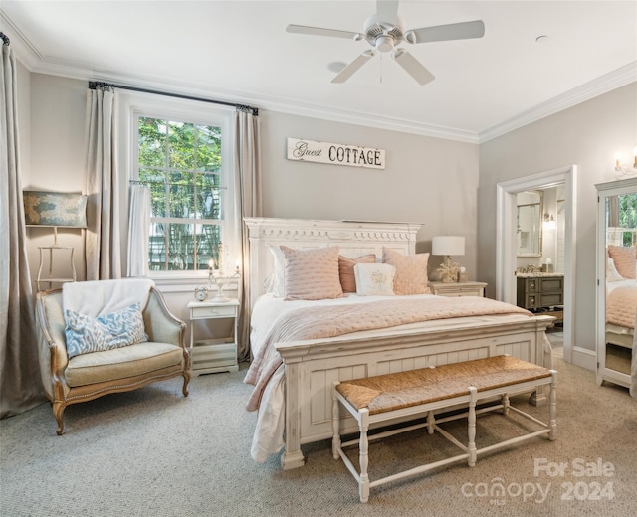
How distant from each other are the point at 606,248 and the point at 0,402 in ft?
16.4

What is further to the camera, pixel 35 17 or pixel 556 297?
pixel 556 297

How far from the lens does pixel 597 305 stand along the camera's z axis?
298cm

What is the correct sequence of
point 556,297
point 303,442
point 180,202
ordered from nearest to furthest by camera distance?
point 303,442 < point 180,202 < point 556,297

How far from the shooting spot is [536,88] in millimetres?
3400

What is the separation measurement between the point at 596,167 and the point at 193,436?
14.3ft

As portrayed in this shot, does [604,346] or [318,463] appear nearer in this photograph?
[318,463]

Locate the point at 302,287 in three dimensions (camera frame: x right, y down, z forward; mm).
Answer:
(-149, 266, 2926)

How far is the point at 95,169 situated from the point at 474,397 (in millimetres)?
3595

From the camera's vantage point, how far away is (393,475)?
5.21 ft

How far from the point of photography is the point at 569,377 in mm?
3076

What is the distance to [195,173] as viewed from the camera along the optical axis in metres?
3.65

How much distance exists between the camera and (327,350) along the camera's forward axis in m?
1.81

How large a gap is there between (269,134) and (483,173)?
3103 millimetres

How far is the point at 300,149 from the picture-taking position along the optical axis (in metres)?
3.85

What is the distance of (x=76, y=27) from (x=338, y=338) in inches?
122

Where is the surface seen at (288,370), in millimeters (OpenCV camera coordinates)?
(-164, 603, 1742)

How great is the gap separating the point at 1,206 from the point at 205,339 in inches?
80.1

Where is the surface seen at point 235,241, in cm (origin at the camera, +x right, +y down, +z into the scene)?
(-93, -19, 362)

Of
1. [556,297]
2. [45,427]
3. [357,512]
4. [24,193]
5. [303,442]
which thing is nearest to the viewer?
[357,512]

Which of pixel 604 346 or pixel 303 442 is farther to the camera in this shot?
pixel 604 346

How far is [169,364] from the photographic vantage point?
8.34 feet

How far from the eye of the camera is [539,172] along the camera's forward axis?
3826 millimetres
